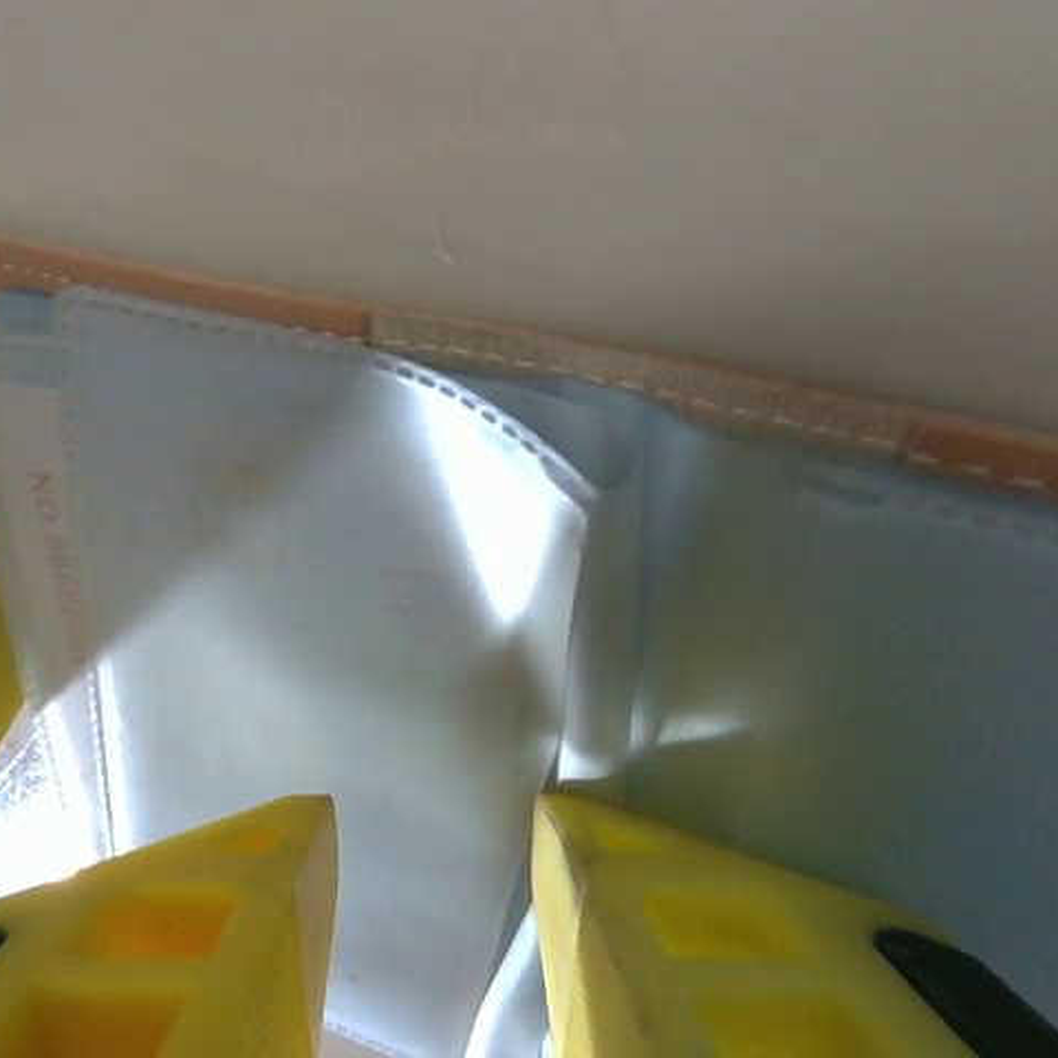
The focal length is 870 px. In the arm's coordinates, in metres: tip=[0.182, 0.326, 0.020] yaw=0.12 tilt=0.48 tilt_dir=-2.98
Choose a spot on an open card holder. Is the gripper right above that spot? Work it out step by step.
Open card holder: at (719, 386)
Where the gripper would land: (454, 817)
Error right in the image ≈ 0.020 m
Error up in the image ≈ 0.052 m
Image right, in the arm's axes = (cos(yaw), sin(yaw)) = (cos(0.12), sin(0.12)) = (0.993, 0.120)
Image up, in the arm's axes = (-sin(yaw), cos(yaw)) = (-0.120, 0.993)
Move = error right × image right + error up × image up = 0.020 × (0.993, 0.120) + 0.052 × (-0.120, 0.993) = (0.014, 0.054) m
New position = tip + move = (0.182, 0.326) + (0.014, 0.054) = (0.196, 0.380) m
Distance to move = √(0.014² + 0.054²) = 0.056 m
Lined up (within 0.02 m)? 0.056 ≥ 0.02, so no
